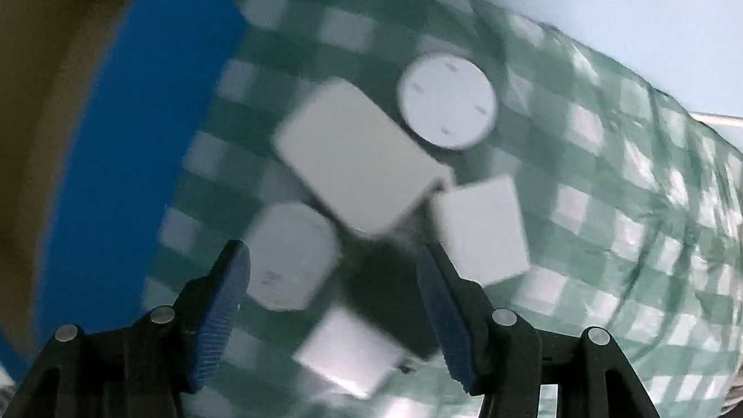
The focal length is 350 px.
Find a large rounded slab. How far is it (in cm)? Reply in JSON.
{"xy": [358, 159], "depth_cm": 19.1}
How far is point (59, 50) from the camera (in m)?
0.26
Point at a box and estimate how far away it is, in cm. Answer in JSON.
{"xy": [134, 114], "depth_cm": 16.1}
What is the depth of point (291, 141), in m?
0.20
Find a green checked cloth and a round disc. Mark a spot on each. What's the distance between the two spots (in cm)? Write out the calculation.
Green checked cloth: at (598, 248), depth: about 18.8 cm
Round disc: at (447, 101), depth: about 18.8 cm
Offset across the image: about 15.4 cm
Depth offset = 18.8 - 18.8 = 0.0 cm
Straight-line distance = sqrt(offset across the image^2 + depth offset^2) = sqrt(15.4^2 + 0.0^2) = 15.4 cm
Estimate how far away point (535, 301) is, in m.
0.19
